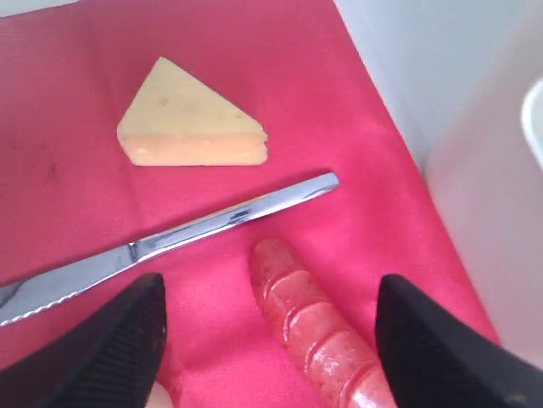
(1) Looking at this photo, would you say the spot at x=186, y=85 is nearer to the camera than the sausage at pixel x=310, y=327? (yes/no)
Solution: No
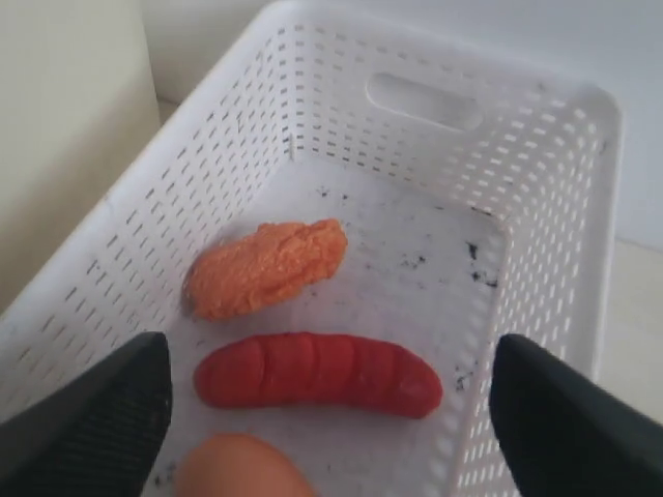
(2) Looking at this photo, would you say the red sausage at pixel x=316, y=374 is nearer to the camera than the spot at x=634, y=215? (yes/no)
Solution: Yes
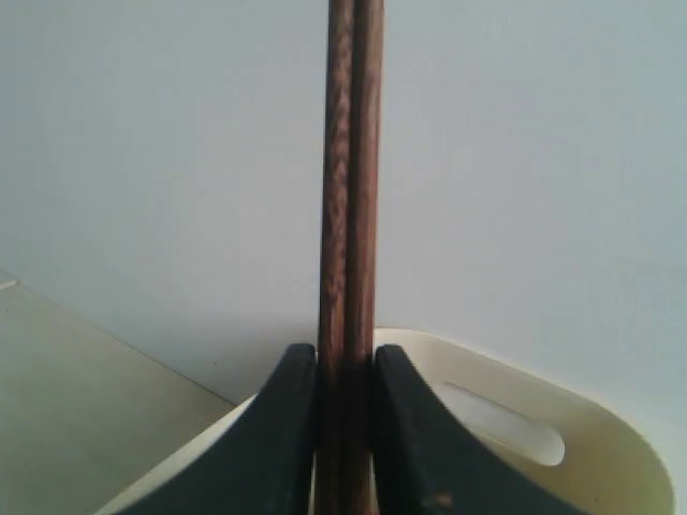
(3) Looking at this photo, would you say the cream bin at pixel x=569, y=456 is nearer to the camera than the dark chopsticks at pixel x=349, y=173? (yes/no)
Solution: No
